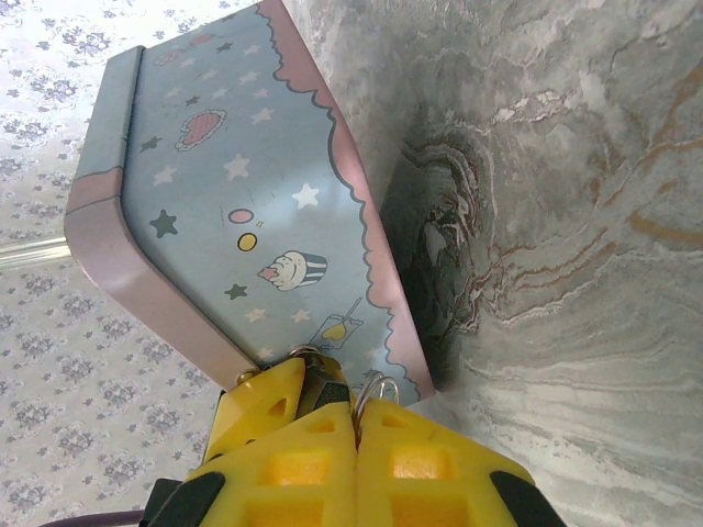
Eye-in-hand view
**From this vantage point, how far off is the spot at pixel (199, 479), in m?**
Approx. 0.063 metres

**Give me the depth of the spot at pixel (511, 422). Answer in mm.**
Approx. 150 millimetres

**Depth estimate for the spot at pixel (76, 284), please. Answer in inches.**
Approx. 30.3 inches

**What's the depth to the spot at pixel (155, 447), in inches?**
Approx. 25.9 inches

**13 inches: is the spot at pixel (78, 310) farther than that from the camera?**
Yes

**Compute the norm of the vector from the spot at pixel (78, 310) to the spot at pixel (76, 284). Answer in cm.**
Approx. 5.1 centimetres

